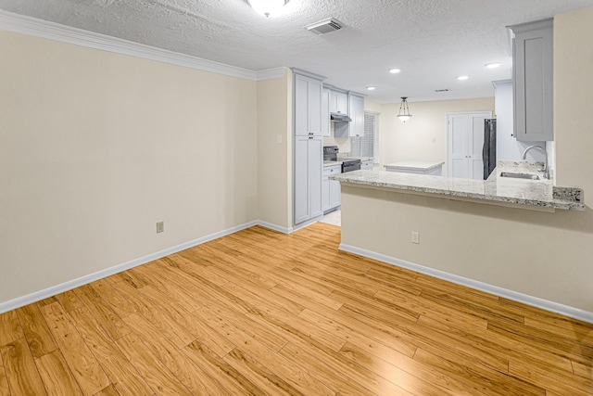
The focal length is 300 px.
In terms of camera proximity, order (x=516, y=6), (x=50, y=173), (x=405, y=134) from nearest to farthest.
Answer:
1. (x=516, y=6)
2. (x=50, y=173)
3. (x=405, y=134)

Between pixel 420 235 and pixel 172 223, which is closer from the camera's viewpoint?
pixel 420 235

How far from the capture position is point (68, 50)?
270 centimetres

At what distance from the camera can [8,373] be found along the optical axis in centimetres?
183

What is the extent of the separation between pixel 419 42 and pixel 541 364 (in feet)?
9.41

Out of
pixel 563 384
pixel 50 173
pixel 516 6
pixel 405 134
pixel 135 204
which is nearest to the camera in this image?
pixel 563 384

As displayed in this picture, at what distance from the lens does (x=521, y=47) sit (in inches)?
103

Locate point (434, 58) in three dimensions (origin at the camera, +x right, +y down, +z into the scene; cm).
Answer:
(168, -169, 368)

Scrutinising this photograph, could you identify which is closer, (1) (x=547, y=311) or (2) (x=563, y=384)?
(2) (x=563, y=384)

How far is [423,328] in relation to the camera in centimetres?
221

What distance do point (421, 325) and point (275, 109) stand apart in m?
3.29

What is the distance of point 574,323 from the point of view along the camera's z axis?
7.40ft

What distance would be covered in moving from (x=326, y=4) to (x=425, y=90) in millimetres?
4619

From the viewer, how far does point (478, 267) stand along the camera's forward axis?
108 inches

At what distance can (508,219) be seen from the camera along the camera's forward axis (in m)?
2.55

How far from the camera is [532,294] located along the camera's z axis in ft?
8.20

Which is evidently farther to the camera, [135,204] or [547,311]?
[135,204]

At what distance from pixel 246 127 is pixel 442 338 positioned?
11.7 ft

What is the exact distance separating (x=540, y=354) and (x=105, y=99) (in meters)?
4.09

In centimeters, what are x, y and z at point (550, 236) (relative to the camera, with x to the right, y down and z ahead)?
(201, 31, 239)

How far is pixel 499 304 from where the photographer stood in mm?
2516

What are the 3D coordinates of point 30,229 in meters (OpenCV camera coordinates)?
(-2.30, 0.27, 2.60)

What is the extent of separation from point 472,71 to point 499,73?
53cm
